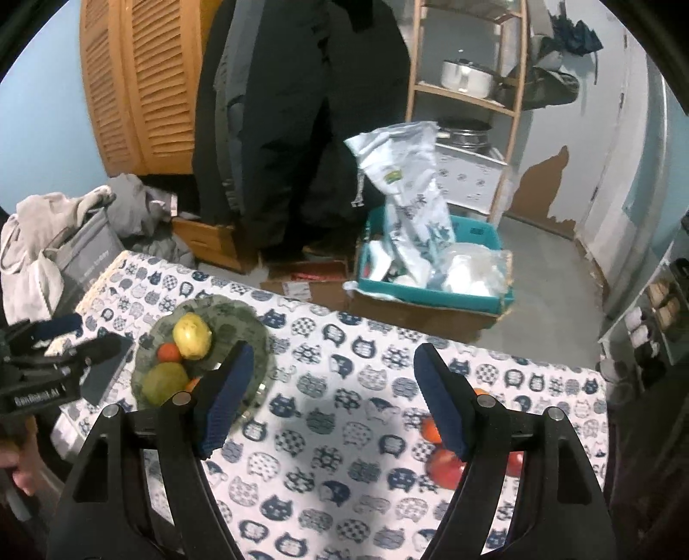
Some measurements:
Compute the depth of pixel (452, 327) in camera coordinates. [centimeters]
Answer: Its depth is about 56.0 centimeters.
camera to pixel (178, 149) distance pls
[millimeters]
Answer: Estimated at 660 millimeters.
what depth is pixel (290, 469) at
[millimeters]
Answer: I'd say 259 millimeters.
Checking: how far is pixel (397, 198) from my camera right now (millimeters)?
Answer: Looks like 490 millimeters.
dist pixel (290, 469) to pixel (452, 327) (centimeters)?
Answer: approx 45.8 centimeters
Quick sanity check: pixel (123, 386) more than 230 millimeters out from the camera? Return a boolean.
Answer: true
